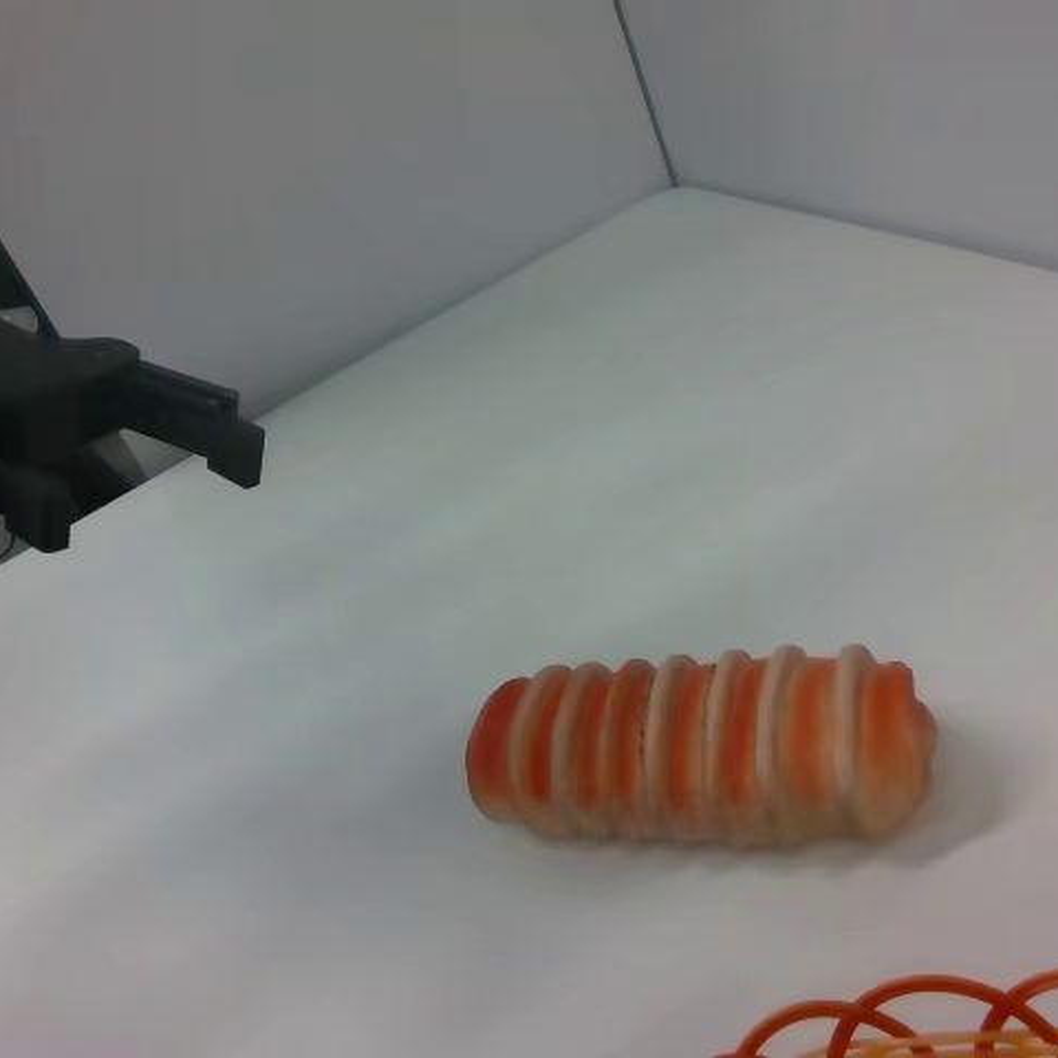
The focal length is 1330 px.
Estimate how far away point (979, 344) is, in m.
0.577
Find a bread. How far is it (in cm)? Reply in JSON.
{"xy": [699, 743], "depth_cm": 39.4}
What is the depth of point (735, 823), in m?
0.395
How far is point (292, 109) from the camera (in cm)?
79.0
